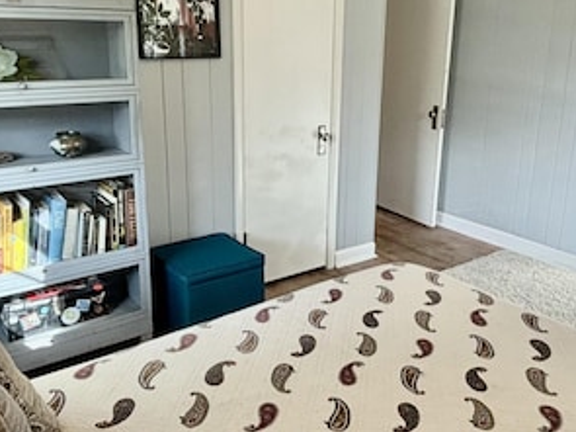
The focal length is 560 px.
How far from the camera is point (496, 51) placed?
12.4 ft

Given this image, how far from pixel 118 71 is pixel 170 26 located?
38cm

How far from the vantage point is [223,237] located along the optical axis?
3.17 m

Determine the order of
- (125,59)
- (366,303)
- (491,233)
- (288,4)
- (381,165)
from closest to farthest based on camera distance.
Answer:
(366,303) < (125,59) < (288,4) < (491,233) < (381,165)

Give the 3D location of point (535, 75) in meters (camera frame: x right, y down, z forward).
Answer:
(1.68, -0.95, 3.56)

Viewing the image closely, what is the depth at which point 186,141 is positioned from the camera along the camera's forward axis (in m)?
3.01

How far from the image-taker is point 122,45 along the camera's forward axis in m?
2.50

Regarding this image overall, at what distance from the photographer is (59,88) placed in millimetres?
2374

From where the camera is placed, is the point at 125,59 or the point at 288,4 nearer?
the point at 125,59

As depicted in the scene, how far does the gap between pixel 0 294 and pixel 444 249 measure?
280 centimetres

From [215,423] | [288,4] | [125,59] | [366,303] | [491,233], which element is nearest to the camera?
[215,423]

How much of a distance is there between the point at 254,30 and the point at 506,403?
2.29 metres

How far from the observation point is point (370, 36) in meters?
3.41

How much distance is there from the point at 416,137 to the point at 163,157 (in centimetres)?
228

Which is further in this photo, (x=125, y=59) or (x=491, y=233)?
(x=491, y=233)

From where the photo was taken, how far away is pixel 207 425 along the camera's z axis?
1.48m

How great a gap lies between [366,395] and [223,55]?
203 cm

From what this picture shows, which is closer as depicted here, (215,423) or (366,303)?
(215,423)

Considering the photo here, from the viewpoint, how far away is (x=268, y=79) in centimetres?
314

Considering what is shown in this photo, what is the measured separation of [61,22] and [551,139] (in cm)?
294

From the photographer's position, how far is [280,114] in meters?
3.23

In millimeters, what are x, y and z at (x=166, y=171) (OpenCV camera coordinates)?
(-601, -241, 2993)

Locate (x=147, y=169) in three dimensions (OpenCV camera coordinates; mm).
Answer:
(-684, -246, 2935)
